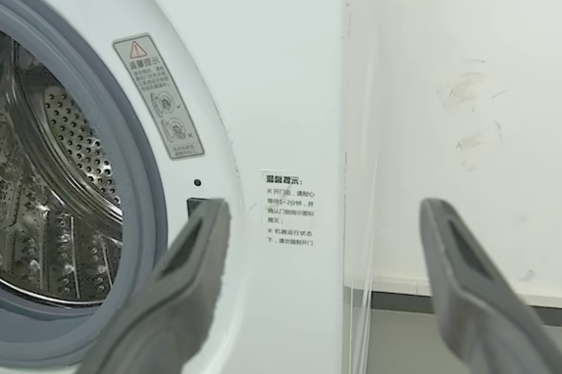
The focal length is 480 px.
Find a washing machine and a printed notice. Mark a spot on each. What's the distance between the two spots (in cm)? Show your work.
Washing machine: at (33, 35), depth: about 30.4 cm
Printed notice: at (286, 194), depth: about 29.8 cm
Gap in the image plane: about 19.0 cm
Depth gap = 30.4 - 29.8 = 0.6 cm
Straight-line distance = sqrt(gap in the image plane^2 + depth gap^2) = sqrt(19.0^2 + 0.6^2) = 19.0 cm
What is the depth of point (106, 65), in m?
0.310
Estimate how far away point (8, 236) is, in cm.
65.9
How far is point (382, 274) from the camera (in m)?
1.004
